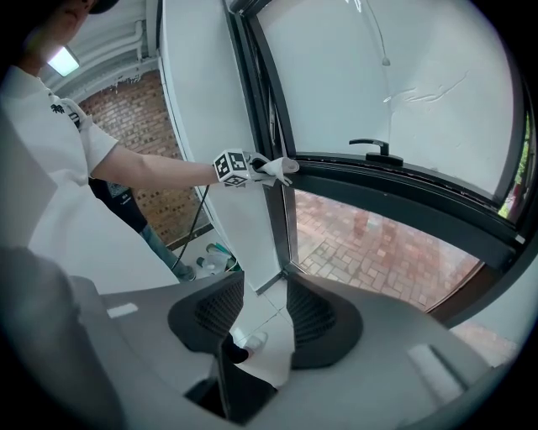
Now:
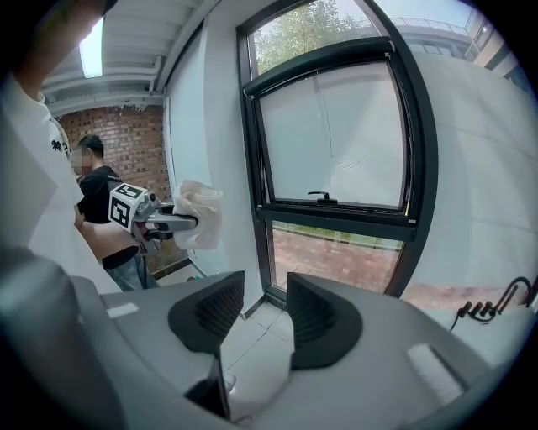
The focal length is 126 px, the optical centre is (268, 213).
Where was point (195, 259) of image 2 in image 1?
[215, 226]
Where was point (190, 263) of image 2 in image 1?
[212, 228]
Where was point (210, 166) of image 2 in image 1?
[185, 114]
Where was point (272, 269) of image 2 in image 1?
[293, 243]
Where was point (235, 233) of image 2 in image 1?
[238, 204]
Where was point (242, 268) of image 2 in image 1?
[252, 245]
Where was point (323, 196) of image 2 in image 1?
[377, 150]
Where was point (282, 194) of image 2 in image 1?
[307, 145]
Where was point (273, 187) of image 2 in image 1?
[293, 138]
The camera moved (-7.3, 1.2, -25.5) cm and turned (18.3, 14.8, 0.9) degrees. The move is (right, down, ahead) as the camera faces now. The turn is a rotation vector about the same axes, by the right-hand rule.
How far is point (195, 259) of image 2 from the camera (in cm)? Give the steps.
Same point in image 1: (215, 226)
Lens distortion: too large to triangulate
Depth by eye ≈ 138.4 cm
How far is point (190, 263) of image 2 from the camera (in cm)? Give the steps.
Same point in image 1: (212, 228)
Lens distortion: too large to triangulate
Depth by eye ≈ 159.1 cm
